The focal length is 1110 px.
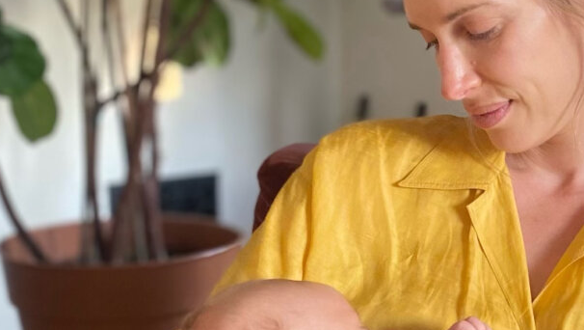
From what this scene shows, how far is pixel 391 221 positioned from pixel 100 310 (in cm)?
119

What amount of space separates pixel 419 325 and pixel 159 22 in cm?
148

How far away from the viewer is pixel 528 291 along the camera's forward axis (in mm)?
1251

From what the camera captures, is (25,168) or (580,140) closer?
(580,140)

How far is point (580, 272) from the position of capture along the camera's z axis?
1.24 metres

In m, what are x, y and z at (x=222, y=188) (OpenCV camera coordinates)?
(-0.23, 0.08, 3.74)

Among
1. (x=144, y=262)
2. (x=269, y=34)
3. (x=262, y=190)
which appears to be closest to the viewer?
(x=262, y=190)

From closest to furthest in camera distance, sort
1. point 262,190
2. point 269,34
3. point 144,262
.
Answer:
point 262,190 < point 144,262 < point 269,34

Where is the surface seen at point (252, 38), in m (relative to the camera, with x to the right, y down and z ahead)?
(-0.13, -0.42, 3.74)

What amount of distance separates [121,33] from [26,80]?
0.38 m

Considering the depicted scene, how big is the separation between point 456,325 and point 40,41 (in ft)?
7.63

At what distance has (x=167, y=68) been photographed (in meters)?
3.34

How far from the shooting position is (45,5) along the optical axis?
3238 millimetres

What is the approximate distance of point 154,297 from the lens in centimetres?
242

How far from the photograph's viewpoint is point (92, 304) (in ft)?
7.82

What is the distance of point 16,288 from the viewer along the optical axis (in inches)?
96.6

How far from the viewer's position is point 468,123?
4.64ft

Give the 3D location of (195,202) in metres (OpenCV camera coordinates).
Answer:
(-0.31, 0.12, 3.67)

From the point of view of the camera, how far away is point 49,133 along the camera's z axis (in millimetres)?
2517

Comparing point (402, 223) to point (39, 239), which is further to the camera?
point (39, 239)

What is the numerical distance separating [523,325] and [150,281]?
1301 millimetres

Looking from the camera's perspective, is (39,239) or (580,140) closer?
(580,140)

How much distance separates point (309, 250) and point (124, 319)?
45.5 inches
